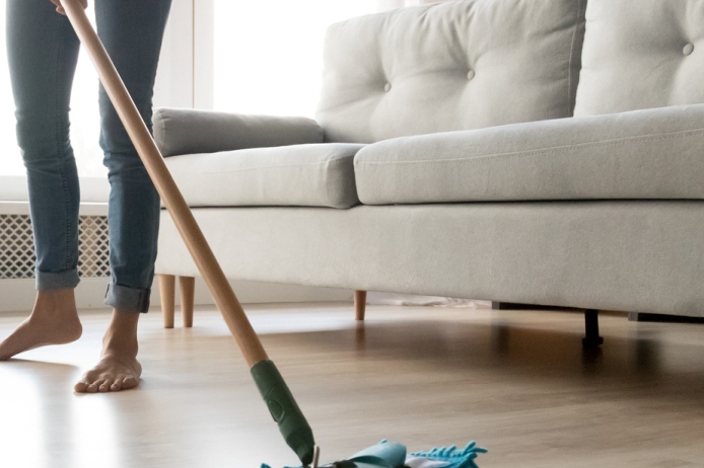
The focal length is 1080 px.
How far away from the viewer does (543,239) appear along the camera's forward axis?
1.82m

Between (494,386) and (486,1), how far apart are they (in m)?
1.28

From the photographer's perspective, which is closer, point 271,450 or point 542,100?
point 271,450

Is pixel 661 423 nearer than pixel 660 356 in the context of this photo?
Yes

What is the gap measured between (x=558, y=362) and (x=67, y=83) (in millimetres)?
1080

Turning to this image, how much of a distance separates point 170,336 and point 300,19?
1.96 meters

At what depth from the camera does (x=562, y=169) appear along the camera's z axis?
178cm

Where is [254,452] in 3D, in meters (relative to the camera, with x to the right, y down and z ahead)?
(-0.11, 0.25, 1.21)

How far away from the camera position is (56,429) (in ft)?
4.28

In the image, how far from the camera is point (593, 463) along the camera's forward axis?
3.94ft

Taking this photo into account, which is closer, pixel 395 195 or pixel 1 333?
pixel 395 195

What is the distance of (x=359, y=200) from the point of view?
7.32 ft

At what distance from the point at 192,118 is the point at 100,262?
1.07 meters

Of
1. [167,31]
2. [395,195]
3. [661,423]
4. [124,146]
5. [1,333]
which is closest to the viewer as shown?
[661,423]

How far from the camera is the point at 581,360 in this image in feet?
7.36

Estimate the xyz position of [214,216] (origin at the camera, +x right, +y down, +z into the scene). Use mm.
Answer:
(-329, -43, 2590)

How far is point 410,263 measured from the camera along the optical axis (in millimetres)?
2082

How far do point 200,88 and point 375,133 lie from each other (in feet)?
3.84

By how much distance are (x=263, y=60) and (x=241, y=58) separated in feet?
0.30

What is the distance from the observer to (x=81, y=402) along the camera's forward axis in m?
1.51

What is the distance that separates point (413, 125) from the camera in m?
2.84

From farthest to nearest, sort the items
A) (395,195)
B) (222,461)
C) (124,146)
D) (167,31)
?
(167,31) > (395,195) > (124,146) > (222,461)

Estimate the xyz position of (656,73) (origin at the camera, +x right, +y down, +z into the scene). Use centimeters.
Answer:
(61, -32, 239)
